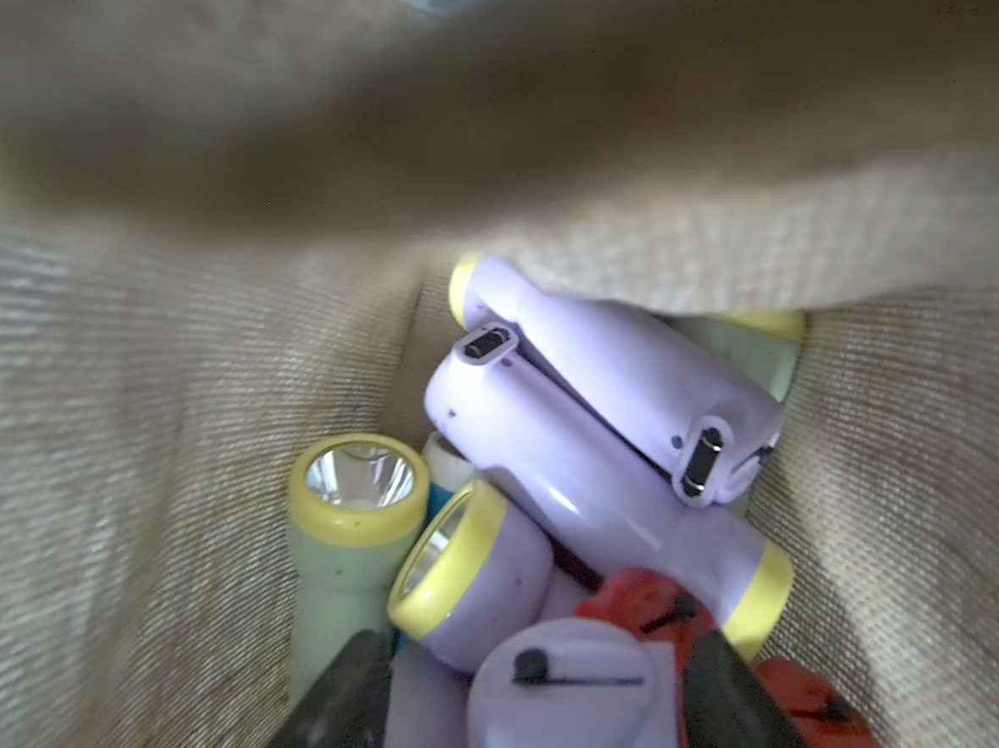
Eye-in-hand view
If the gripper slid straight sideways into the green flashlight near (346, 538), which side of the green flashlight near (346, 538), as the camera sees it, would take the hit, right or left? Answer: right
A horizontal scan of the image sees the flashlights near (601, 440) before the green flashlight near (346, 538). At which edge, right or left, does the scan finish? Answer: left
